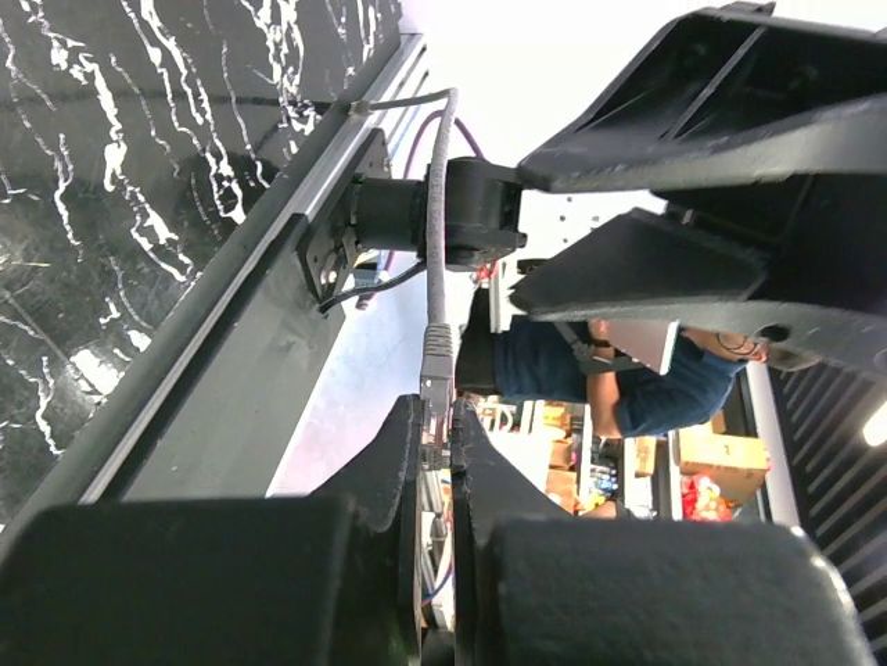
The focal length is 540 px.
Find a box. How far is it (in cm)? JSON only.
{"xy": [731, 461], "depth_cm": 362.3}
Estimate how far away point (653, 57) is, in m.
0.155
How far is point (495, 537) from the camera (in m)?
0.034
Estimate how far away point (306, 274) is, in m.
0.415
